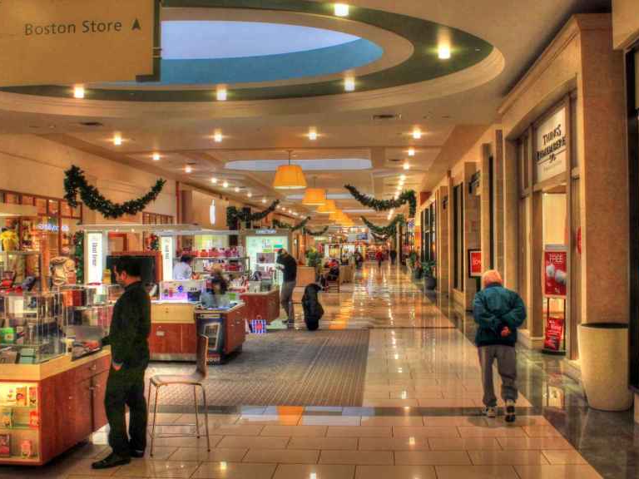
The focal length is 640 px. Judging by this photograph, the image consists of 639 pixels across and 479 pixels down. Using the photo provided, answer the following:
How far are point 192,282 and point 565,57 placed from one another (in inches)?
244

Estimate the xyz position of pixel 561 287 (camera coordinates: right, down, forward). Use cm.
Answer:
(337, 67, 887)

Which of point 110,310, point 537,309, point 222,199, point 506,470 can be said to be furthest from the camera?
point 222,199

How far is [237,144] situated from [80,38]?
10092 millimetres

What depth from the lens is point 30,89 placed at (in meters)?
9.56

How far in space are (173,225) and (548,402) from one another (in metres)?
8.59

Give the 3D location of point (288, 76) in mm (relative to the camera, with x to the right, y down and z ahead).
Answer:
(-468, -2445, 9617)

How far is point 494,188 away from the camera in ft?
36.7

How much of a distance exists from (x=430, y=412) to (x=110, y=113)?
23.5ft

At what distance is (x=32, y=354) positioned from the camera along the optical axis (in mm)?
4817

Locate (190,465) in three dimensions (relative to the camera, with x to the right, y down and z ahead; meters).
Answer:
(-0.97, 1.70, 4.82)

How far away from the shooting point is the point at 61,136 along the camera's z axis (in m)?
13.1

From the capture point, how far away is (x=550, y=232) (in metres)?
9.74

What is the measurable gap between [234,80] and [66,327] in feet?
18.1

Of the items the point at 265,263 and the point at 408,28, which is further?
the point at 265,263

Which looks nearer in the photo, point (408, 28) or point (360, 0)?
point (360, 0)

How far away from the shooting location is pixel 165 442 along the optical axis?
17.6 feet

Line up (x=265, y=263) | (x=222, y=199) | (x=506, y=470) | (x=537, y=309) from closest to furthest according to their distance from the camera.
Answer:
(x=506, y=470)
(x=537, y=309)
(x=265, y=263)
(x=222, y=199)

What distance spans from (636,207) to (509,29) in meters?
2.31

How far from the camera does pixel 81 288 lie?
6.03 meters

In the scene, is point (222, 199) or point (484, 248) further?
point (222, 199)

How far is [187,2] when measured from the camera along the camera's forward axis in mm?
6520

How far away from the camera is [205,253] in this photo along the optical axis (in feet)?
48.8
